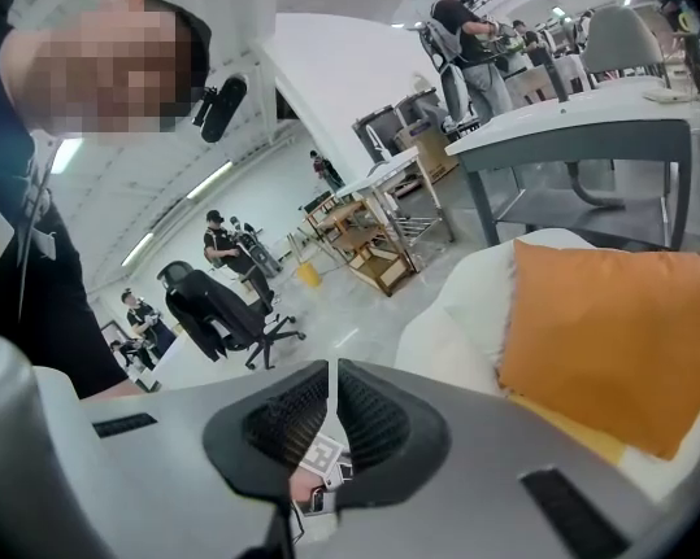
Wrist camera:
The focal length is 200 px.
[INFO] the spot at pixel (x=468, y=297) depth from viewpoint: 0.5 m
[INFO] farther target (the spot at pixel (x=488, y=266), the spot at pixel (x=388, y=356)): the spot at pixel (x=388, y=356)
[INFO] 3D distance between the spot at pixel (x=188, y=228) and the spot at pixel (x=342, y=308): 4.0 m
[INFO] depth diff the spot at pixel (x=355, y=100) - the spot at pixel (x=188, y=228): -1.3 m
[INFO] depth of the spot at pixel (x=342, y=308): 1.8 m
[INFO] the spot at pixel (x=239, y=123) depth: 2.7 m
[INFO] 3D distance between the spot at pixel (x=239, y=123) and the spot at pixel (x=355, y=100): 2.2 m
